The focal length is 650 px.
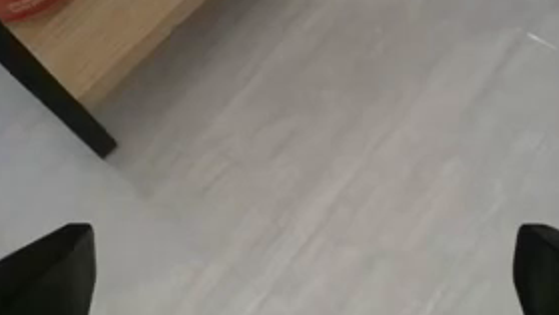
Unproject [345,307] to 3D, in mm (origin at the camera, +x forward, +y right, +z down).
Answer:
(267, 26, 61)

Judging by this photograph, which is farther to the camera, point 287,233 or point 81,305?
point 287,233

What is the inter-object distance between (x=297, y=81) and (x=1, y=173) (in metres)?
0.154

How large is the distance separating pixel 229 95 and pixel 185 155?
0.037 m

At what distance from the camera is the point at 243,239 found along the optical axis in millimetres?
285

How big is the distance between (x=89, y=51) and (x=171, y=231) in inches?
3.46

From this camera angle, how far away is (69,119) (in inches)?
10.82

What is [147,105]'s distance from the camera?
0.319 meters

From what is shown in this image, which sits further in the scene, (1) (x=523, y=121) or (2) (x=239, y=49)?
(2) (x=239, y=49)

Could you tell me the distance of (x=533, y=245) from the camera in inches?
4.06

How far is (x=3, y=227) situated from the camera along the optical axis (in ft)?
0.999

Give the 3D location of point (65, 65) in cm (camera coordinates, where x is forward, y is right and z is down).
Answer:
(27.7, -9.4, -4.0)

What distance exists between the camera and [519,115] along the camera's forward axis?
289 mm

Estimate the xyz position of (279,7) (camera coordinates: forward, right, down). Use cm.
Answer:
(33.1, 0.0, -7.7)

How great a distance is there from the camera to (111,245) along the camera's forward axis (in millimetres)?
292

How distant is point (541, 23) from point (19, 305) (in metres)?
0.287

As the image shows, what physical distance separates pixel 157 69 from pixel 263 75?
0.183 feet

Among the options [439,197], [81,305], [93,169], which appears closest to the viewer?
[81,305]

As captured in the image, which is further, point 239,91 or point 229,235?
point 239,91

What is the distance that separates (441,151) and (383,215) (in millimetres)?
39

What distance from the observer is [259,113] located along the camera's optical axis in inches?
12.15

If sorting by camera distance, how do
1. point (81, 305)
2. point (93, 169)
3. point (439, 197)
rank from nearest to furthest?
point (81, 305), point (439, 197), point (93, 169)

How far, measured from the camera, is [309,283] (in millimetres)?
273
